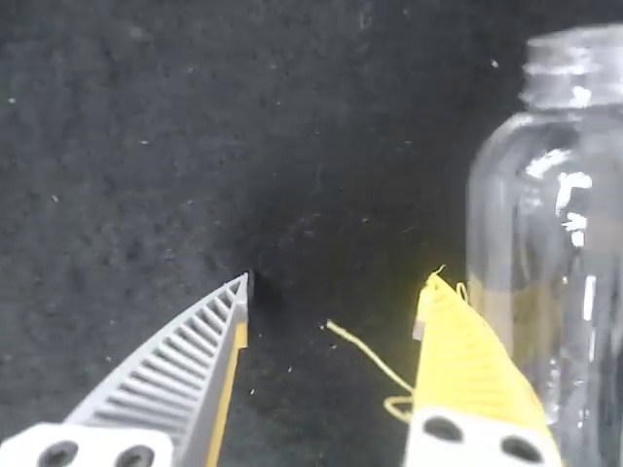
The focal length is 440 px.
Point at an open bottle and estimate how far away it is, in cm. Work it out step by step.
Location: (545, 224)
Endpoints: (544, 35), (544, 404)
Apparent size = 404 - 35 = 369 px
Real size ~ 10.0 cm
Depth = focal length * real size / apparent size = 440 * 10.0 / 369 = 11.9 cm
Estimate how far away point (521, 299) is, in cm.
12.0
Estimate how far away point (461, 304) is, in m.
0.114
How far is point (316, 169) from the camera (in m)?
0.126
